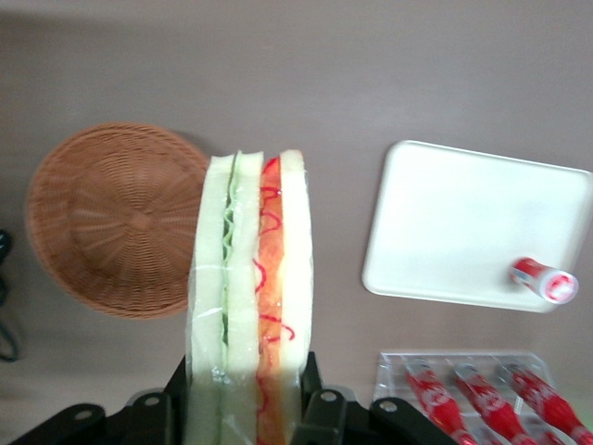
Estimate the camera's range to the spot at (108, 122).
The spot at (108, 122) sits about 19.1 inches away.
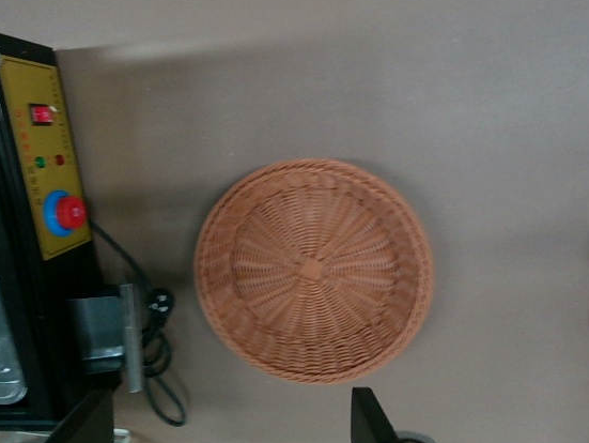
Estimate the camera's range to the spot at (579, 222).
The spot at (579, 222) sits about 20.0 inches away.
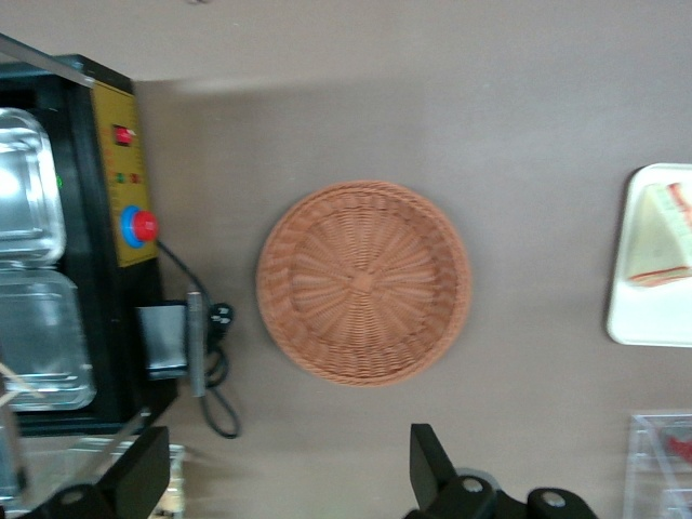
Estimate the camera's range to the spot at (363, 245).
The spot at (363, 245) sits about 23.8 inches away.
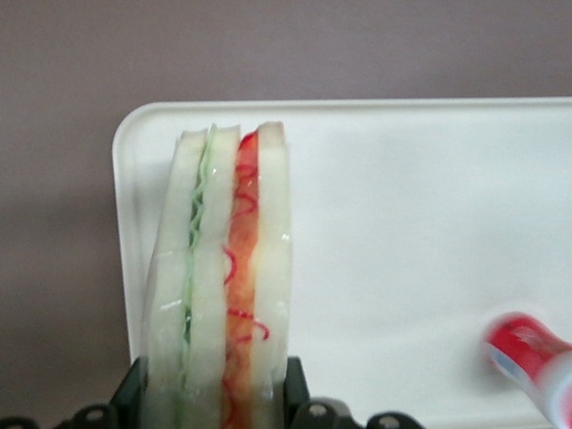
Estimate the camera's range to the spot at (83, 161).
The spot at (83, 161) sits about 11.4 inches away.
